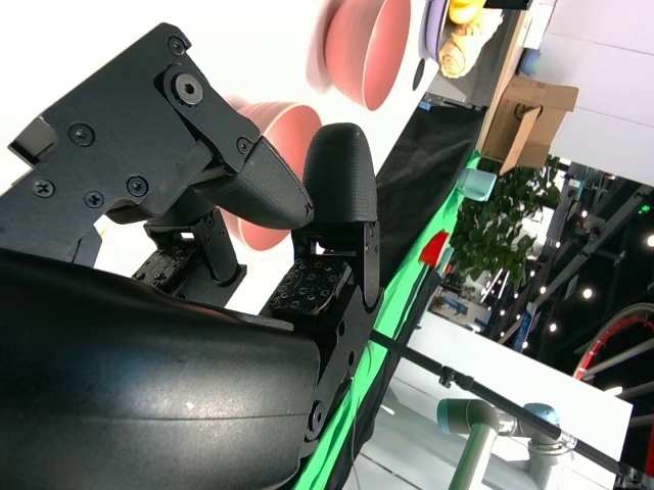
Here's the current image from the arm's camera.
Operator: Quick one: how much further out is the point at x=31, y=64 than the point at x=194, y=255?
a. 1.8 inches
b. 3.4 inches
c. 0.9 inches
Robot: a. 1.8 inches
Operator: Distance of the point at x=481, y=87 relative to the point at x=271, y=50?
a. 73.1 inches
b. 37.7 inches
Robot: a. 73.1 inches
Operator: Length of the straight line joining the point at x=611, y=433 and the point at x=519, y=41?
a. 156.9 inches
b. 71.4 inches
Robot: b. 71.4 inches
Operator: Is the point at x=611, y=433 nearer the camera than the point at x=492, y=398, or is it the reverse?
a. the point at x=492, y=398
b. the point at x=611, y=433
Robot: a. the point at x=492, y=398
Operator: Of the point at x=271, y=50 and the point at x=519, y=41, which one is farther from the camera?
a. the point at x=271, y=50
b. the point at x=519, y=41
Robot: b. the point at x=519, y=41
